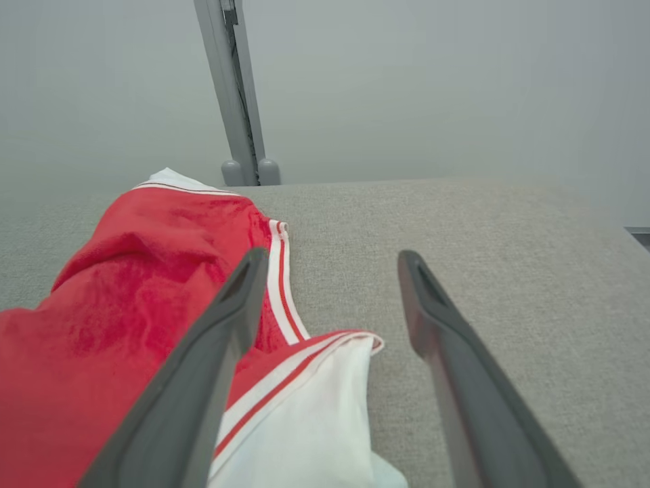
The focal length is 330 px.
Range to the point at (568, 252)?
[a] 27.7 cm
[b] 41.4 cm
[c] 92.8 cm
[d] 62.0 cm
a
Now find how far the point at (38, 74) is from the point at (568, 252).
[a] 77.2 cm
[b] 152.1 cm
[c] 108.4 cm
a
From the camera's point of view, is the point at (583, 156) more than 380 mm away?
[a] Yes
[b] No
a
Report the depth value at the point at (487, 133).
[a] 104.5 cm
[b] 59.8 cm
b
